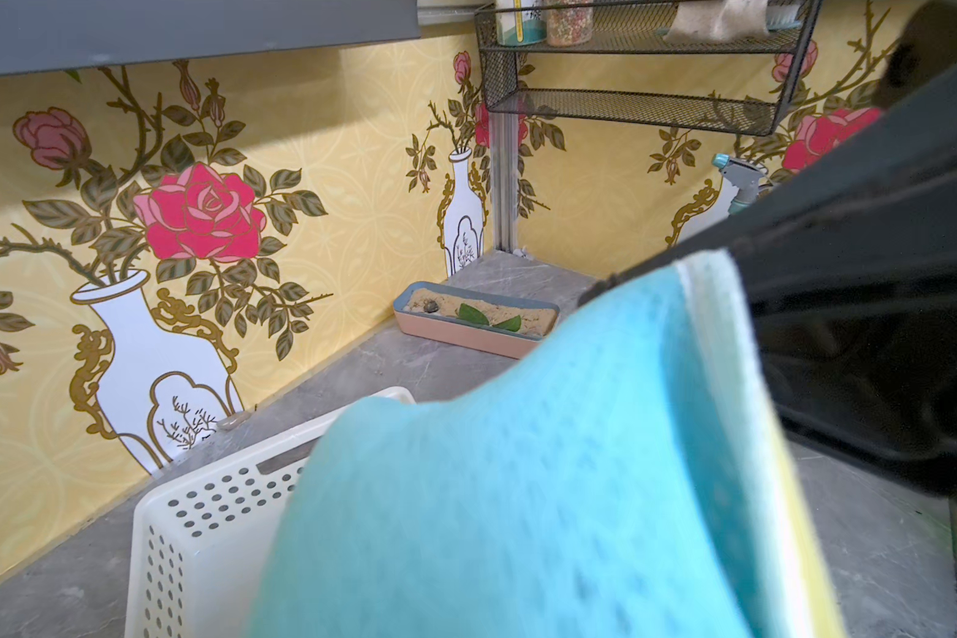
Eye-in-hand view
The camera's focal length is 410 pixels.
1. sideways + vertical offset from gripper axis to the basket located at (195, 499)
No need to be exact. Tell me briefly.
The gripper should go 27 centimetres left and 21 centimetres down.
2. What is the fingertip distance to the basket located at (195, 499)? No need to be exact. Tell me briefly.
Looks like 41 centimetres.
